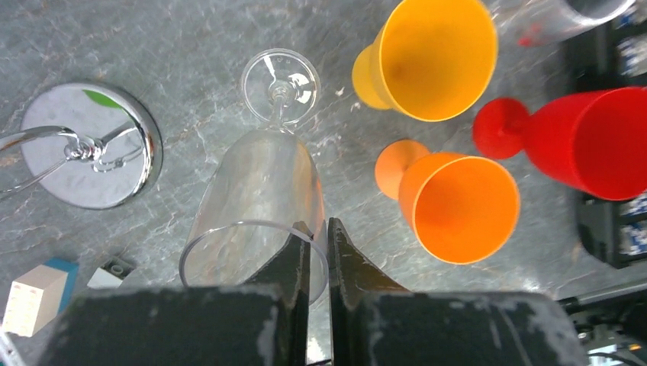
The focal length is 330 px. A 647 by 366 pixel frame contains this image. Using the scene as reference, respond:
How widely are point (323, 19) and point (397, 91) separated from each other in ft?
0.400

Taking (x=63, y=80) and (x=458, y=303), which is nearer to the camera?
(x=458, y=303)

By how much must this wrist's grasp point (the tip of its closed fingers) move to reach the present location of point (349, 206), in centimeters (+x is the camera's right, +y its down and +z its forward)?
(2.7, 0.9, 26.2)

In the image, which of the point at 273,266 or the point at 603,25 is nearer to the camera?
the point at 273,266

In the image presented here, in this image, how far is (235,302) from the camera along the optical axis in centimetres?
3.3

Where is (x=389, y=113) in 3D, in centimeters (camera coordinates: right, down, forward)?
(7.1, -8.3, 38.7)

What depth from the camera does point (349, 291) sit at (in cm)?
7.1

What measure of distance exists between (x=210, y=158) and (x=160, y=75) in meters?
0.104

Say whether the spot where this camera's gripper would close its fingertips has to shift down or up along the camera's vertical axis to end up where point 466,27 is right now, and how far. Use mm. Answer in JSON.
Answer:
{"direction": "up", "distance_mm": 128}

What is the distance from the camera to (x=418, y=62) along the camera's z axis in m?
0.305

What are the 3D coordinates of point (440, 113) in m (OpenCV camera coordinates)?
(0.081, -0.051, 0.239)

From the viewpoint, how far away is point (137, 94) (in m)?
0.368

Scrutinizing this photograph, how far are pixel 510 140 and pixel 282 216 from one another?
1.218 ft

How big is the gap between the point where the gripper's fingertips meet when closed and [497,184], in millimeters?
172

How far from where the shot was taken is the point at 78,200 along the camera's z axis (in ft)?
1.216

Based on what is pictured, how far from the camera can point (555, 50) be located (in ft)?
1.249

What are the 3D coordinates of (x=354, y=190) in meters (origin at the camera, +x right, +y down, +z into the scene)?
(0.031, 0.008, 0.407)

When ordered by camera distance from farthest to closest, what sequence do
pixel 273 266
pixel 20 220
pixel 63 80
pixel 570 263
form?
pixel 570 263, pixel 20 220, pixel 63 80, pixel 273 266

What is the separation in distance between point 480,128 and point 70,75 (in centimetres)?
47.1

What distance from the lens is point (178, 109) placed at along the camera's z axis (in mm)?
374

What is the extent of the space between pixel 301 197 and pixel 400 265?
332 millimetres

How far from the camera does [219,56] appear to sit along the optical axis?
36.3 centimetres

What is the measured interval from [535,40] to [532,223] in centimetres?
26.8

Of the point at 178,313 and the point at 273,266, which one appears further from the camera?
the point at 273,266

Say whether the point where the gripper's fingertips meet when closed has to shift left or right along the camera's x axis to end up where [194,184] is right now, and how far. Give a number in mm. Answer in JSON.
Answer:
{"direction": "left", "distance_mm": 159}

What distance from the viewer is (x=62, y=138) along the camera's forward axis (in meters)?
0.348

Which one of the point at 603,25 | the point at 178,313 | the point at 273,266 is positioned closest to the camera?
the point at 178,313
